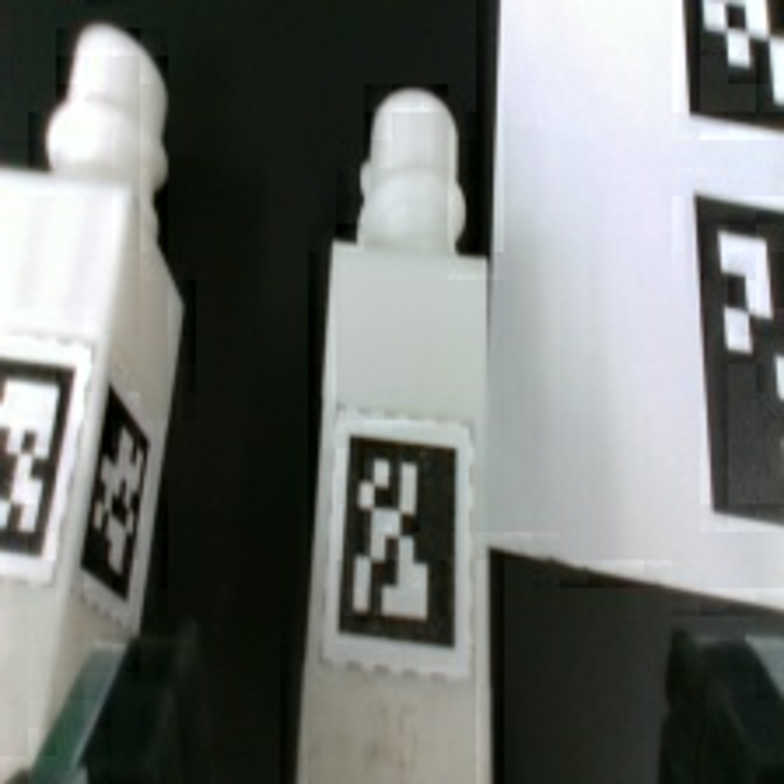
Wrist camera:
The breadth of the matt black-and-white printed tag at <397, 568> is about 24 millimeters.
